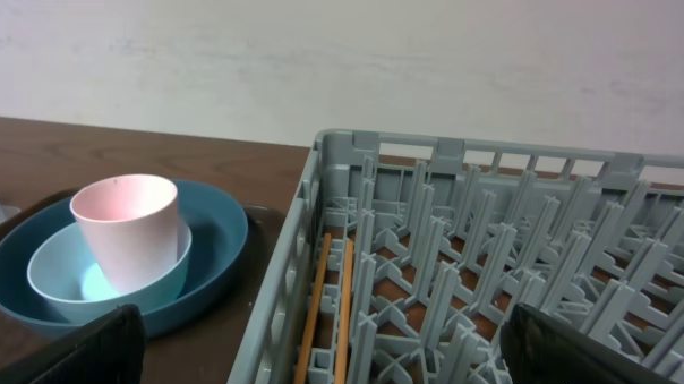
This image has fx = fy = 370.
[request] Along the direction of approach, how far does the light-blue bowl @ (x=66, y=278) lie ahead of the tips? Give it in cm. Tell me briefly.
[reply] 18 cm more.
[request] If I wanted my jaws lined up with the pink cup @ (x=124, y=208), how far would I slide sideways? Give it in cm. Tell me briefly.
[reply] 17 cm to the left.
[request] Exercise: find the lateral displacement from the fingertips to the light-blue bowl @ (x=66, y=278). Give it in cm. Tell me briefly.
[reply] That's 21 cm to the left.
[request] How far away from the viewer does the pink cup @ (x=124, y=208) sit? Give it in cm. Tell me briefly.
[reply] I'd estimate 31 cm.
